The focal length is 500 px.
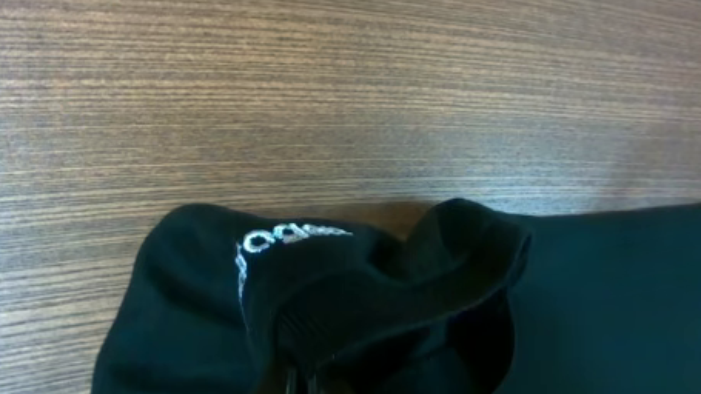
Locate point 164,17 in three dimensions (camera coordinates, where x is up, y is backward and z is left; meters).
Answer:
(0.069, -0.186, 0.072)

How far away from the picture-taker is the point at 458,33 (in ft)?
0.79

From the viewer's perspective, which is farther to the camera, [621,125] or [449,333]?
[621,125]

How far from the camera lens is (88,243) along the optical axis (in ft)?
0.56

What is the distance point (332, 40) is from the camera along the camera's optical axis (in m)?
0.21

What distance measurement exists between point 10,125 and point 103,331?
7.9 centimetres

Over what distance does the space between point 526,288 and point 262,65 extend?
159mm

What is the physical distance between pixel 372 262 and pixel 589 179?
0.14 metres

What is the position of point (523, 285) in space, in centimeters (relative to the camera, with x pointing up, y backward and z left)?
(-4.2, -24.3, -8.1)

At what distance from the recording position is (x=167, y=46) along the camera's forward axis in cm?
18.6

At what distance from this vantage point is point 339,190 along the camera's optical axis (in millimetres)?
210

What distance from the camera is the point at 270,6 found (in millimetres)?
204

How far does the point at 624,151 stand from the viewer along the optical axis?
0.28 meters

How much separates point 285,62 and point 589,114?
16.5 centimetres

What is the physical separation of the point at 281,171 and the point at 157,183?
0.158 ft

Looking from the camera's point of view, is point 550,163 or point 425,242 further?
point 550,163

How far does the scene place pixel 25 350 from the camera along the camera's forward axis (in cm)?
15.9

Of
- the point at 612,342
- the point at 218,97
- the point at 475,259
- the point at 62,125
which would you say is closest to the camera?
the point at 62,125

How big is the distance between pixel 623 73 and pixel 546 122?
0.211ft

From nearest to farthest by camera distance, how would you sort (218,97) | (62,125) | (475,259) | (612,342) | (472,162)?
(62,125), (218,97), (475,259), (472,162), (612,342)

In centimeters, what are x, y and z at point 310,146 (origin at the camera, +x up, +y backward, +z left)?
(2.1, -20.6, 1.7)

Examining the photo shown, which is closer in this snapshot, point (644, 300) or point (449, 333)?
point (449, 333)

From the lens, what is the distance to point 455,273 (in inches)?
8.32
